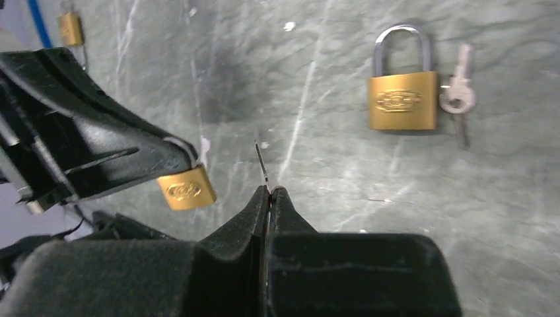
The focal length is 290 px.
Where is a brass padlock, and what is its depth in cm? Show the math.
Pixel: (186, 189)
Endpoints: (164, 197), (210, 183)
Size in the image = sqrt((210 - 164)**2 + (197 - 183)**2) = 48 px
Actual size ~ 3.7 cm
Distance from the camera = focal length * actual size / size in the image = 290 * 3.7 / 48 = 22.4 cm
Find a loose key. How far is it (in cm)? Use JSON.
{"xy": [457, 92], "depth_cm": 15.0}
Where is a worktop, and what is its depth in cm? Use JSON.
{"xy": [331, 152], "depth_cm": 20.7}
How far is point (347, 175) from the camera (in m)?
0.203
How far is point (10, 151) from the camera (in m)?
0.174
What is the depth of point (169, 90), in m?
0.312
